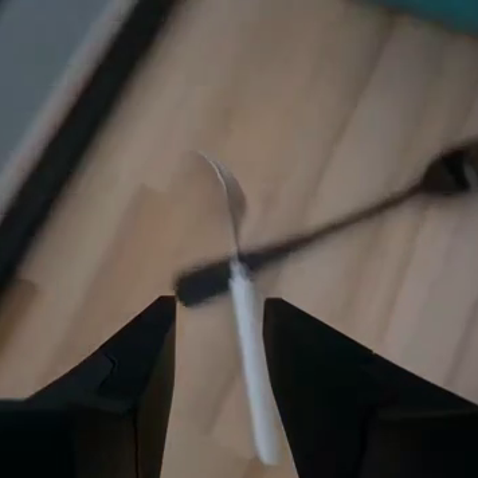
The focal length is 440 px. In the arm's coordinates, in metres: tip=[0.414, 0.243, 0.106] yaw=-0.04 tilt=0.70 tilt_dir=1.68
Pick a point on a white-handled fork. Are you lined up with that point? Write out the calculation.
White-handled fork: pixel (242, 329)
Going straight down, the gripper lands at: (239, 359)
Offset right in the picture ~ 0.001 m
Offset up in the picture ~ 0.014 m
Picture right, in the arm's axes = (cos(yaw), sin(yaw)) = (cos(-0.04), sin(-0.04)) = (0.999, -0.040)
Picture up, in the arm's axes = (-sin(yaw), cos(yaw)) = (0.040, 0.999)
Move = offset right * picture right + offset up * picture up = 0.001 * (0.999, -0.040) + 0.014 * (0.040, 0.999) = (0.002, 0.014) m
Goal = tip + move = (0.414, 0.243) + (0.002, 0.014) = (0.416, 0.257) m
Length of the move = sqrt(0.002**2 + 0.014**2) = 0.014 m
Lined up (within 0.02 m)? 0.014 < 0.02, so yes
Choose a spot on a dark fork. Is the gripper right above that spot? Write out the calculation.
Dark fork: pixel (455, 171)
Going straight down, the gripper lands at: (239, 359)
Offset right in the picture ~ 0.112 m
Offset up in the picture ~ 0.089 m
Picture right, in the arm's axes = (cos(yaw), sin(yaw)) = (cos(-0.04), sin(-0.04)) = (0.999, -0.040)
Picture up, in the arm's axes = (-sin(yaw), cos(yaw)) = (0.040, 0.999)
Move = offset right * picture right + offset up * picture up = 0.112 * (0.999, -0.040) + 0.089 * (0.040, 0.999) = (0.115, 0.084) m
Goal = tip + move = (0.414, 0.243) + (0.115, 0.084) = (0.529, 0.327) m
Length of the move = sqrt(0.115**2 + 0.084**2) = 0.142 m
Lined up (within 0.02 m)? 0.142 >= 0.02, so no
